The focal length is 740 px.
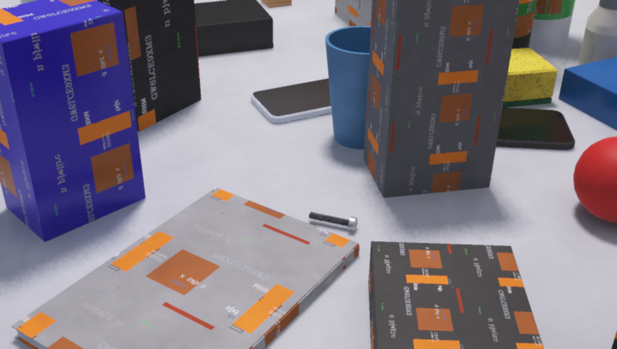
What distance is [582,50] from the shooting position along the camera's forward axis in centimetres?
83.4

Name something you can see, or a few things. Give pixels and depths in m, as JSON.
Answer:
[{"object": "bolt", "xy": [335, 220], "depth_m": 0.582}, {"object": "box", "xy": [66, 115], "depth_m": 0.535}]

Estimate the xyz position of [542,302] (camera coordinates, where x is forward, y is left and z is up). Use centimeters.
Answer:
(51.1, -16.2, -8.9)

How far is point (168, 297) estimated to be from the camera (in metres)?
0.495

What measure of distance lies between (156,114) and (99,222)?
175 millimetres

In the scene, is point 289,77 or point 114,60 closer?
point 114,60

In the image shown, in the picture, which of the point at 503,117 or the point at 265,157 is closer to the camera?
the point at 265,157

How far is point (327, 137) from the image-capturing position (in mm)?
716

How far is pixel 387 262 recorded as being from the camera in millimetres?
487

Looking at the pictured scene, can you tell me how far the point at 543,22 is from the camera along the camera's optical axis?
89.6cm

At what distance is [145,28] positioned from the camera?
0.685 metres

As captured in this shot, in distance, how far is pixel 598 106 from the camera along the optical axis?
74.6cm

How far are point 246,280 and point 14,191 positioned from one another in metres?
0.205

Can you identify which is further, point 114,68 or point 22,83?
point 114,68

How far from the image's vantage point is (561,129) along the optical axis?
71.6cm

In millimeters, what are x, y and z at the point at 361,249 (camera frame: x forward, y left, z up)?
(561, -40, -57)

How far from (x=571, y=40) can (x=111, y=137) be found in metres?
0.635

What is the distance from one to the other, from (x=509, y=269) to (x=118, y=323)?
0.256 metres
